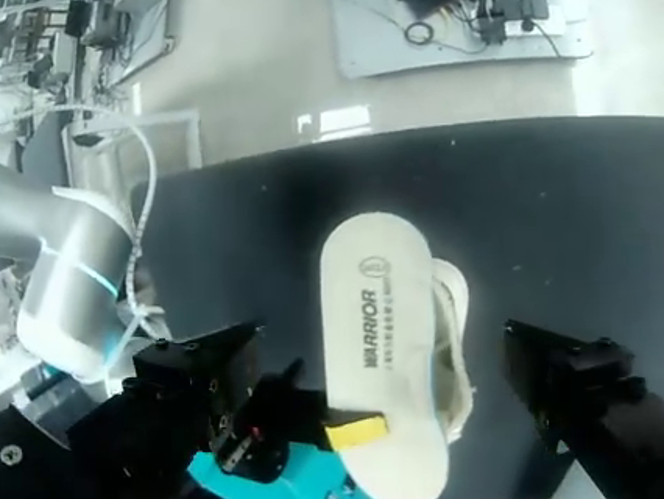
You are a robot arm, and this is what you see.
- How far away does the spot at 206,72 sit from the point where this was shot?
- 1275 mm, roughly.
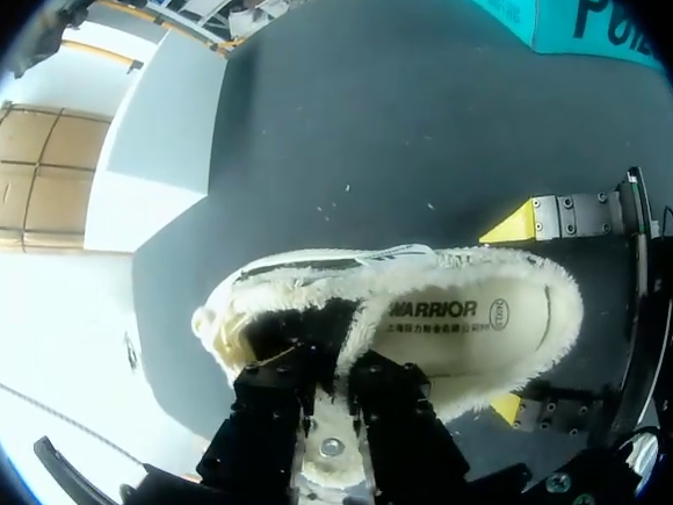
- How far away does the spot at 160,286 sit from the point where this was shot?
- 336 mm, roughly.
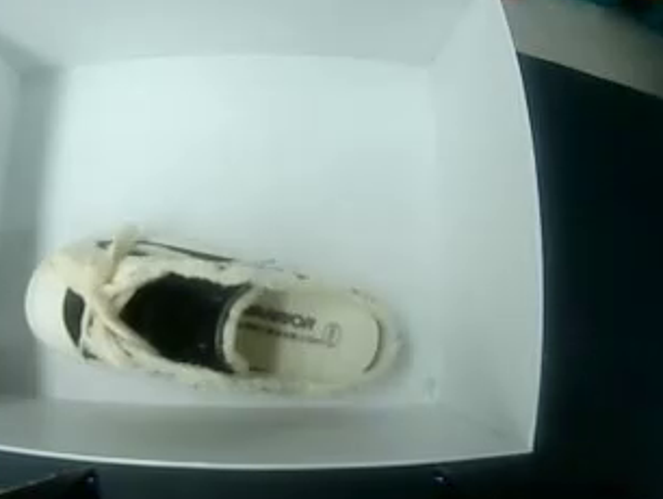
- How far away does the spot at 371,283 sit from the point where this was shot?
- 351 mm, roughly.
